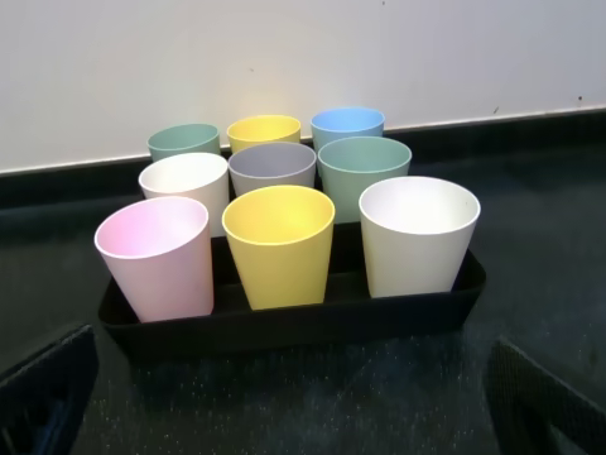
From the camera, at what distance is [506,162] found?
0.51 m

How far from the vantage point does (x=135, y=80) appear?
1.421ft

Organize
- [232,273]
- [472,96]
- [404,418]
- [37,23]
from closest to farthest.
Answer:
[404,418]
[232,273]
[37,23]
[472,96]

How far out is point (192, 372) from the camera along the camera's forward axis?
27.2 cm

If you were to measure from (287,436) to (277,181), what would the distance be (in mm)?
178

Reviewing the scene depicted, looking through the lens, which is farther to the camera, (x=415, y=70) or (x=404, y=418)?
(x=415, y=70)

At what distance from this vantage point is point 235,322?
262 millimetres

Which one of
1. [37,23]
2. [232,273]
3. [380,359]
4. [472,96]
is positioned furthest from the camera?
[472,96]

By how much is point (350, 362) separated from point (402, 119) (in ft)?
1.05

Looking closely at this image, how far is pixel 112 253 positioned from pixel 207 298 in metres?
0.07

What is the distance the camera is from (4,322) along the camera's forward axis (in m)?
0.32

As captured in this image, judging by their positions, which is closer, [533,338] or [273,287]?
[273,287]

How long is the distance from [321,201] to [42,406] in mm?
220

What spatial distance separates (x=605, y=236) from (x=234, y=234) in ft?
1.09

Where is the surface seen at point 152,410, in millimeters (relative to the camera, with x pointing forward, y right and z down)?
(248, -95, 114)

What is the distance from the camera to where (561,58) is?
48.8cm

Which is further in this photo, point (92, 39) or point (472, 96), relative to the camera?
point (472, 96)

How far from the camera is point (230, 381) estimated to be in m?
0.27

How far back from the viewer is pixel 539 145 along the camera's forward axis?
20.59 inches

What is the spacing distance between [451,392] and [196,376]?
0.16 meters

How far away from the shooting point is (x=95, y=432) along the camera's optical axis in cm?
23.5

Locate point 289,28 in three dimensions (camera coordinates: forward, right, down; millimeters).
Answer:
(427, -15, -208)

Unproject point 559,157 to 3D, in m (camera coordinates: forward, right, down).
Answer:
(0.517, 0.307, -0.084)
